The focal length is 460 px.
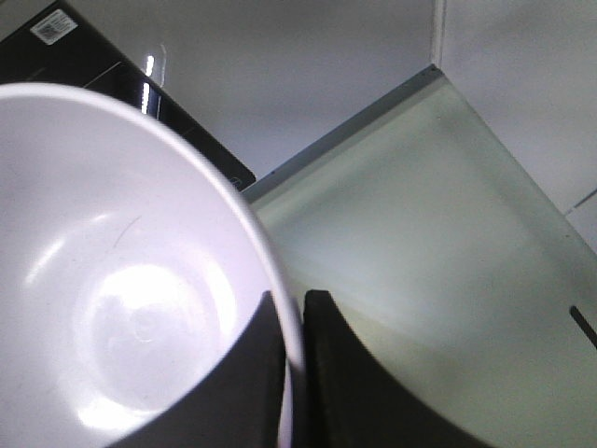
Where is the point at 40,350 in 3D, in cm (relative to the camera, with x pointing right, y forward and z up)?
(-8.6, 15.7, -4.7)

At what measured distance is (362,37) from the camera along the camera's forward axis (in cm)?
83.5

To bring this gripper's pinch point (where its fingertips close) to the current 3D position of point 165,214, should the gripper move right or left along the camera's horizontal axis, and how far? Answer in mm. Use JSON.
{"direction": "left", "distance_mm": 42}

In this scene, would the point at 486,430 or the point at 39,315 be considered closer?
the point at 39,315

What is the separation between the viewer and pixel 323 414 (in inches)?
2.78

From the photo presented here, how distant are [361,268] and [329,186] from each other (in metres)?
0.229

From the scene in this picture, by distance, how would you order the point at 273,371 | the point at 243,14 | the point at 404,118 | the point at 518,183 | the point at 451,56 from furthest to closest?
1. the point at 404,118
2. the point at 518,183
3. the point at 451,56
4. the point at 243,14
5. the point at 273,371

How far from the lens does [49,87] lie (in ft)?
0.360

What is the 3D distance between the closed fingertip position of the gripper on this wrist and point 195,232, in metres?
0.048

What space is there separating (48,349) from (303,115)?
33.09 inches

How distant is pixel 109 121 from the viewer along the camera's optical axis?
119 millimetres

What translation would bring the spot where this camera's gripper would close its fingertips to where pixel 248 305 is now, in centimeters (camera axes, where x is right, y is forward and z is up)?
(-1.5, 2.0, 0.1)

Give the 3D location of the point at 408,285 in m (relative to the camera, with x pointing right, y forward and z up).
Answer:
(0.259, 1.091, -0.178)

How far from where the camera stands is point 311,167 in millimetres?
1210

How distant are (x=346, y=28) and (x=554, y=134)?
382 mm

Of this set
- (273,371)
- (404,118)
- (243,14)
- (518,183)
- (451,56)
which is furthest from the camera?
(404,118)

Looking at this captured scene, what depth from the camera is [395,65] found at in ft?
3.185

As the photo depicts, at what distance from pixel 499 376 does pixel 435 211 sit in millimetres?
385

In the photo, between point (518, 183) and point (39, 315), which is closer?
point (39, 315)

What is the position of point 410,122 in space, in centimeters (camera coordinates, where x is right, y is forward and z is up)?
(28.9, 118.6, 22.2)

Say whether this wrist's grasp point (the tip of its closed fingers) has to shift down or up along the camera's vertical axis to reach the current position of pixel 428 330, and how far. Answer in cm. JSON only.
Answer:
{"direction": "down", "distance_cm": 24.6}

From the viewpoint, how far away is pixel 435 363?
1038 mm

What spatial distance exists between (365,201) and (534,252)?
39.7cm

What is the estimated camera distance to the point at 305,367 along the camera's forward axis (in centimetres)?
9.7

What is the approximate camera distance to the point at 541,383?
981mm

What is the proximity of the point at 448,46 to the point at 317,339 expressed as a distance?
3.194ft

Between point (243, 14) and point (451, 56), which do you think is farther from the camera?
point (451, 56)
